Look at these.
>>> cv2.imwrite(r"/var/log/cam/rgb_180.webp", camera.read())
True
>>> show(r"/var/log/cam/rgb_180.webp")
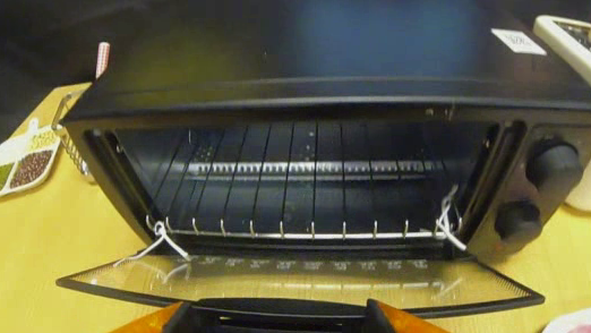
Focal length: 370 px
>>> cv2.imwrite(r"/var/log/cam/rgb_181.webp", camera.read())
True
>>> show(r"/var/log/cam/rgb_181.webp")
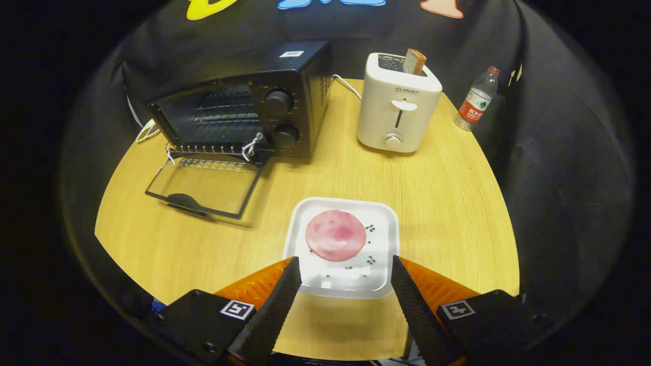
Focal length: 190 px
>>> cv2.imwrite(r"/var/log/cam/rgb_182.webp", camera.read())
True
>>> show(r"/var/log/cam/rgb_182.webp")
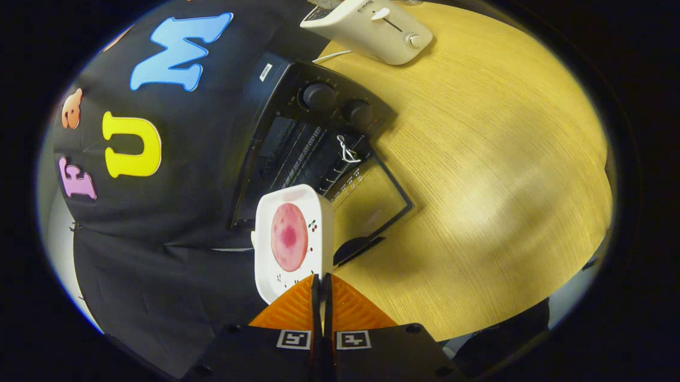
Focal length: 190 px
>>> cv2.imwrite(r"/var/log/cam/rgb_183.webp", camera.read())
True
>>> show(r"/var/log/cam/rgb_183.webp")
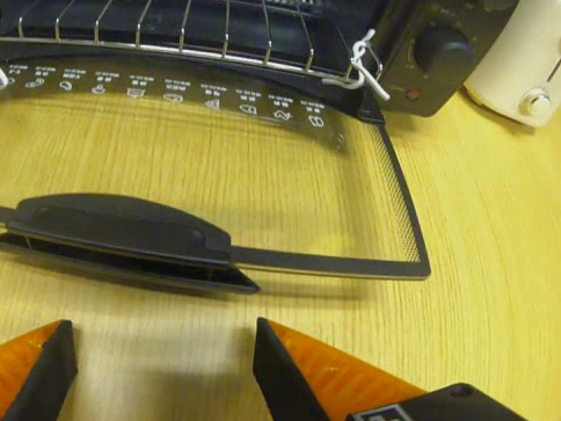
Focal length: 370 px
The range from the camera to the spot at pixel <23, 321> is 121 mm.
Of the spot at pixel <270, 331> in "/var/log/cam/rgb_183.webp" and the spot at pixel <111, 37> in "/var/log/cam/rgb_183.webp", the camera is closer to the spot at pixel <270, 331> in "/var/log/cam/rgb_183.webp".
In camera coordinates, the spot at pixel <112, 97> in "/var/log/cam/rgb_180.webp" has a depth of 187 mm.
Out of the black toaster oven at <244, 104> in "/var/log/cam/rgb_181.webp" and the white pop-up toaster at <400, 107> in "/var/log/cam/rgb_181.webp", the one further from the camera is the black toaster oven.
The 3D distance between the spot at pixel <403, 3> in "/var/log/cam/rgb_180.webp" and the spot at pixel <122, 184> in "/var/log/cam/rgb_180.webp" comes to 272 mm.
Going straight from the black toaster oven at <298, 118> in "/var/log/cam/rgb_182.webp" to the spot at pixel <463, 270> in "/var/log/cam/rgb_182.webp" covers 282 mm.
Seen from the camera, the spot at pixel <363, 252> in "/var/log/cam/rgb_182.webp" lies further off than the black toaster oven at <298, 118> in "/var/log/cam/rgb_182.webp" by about 95 mm.
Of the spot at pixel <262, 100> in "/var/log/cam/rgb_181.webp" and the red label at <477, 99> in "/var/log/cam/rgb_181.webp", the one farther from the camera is the red label at <477, 99> in "/var/log/cam/rgb_181.webp".
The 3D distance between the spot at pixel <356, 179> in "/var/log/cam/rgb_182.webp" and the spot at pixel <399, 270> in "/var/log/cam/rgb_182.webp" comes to 196 mm.
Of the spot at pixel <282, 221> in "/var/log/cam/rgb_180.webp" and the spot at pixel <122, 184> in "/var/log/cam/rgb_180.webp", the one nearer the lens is the spot at pixel <122, 184> in "/var/log/cam/rgb_180.webp".
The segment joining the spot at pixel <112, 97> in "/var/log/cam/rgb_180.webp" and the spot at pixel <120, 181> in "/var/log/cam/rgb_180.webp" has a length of 78 mm.
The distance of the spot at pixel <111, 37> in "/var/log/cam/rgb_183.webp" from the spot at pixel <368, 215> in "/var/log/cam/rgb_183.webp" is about 189 mm.
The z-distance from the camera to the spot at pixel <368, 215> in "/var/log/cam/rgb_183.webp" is 215 mm.
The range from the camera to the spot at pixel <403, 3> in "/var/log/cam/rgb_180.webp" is 263 mm.
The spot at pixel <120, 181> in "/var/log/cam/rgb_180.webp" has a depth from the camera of 236 mm.
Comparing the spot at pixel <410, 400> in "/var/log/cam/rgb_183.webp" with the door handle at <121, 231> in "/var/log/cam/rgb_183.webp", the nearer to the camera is the spot at pixel <410, 400> in "/var/log/cam/rgb_183.webp".
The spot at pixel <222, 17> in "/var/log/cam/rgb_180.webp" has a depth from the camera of 265 mm.
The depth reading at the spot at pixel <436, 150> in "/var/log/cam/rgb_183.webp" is 279 mm.
